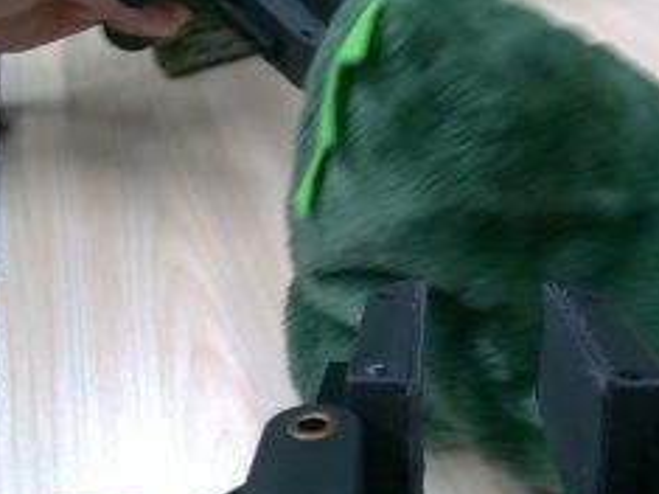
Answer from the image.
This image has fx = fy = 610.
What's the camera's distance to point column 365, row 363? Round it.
3 inches
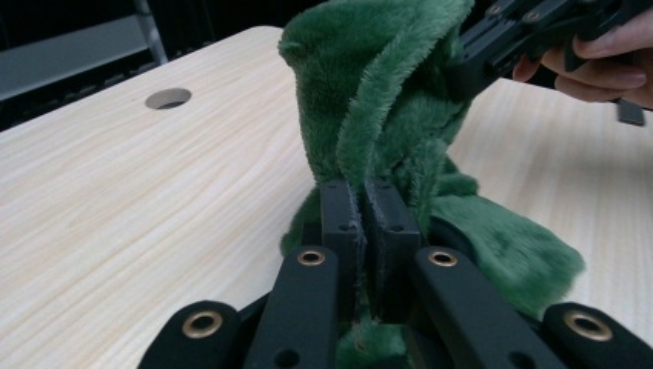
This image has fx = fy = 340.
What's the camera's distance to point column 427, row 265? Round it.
3 inches
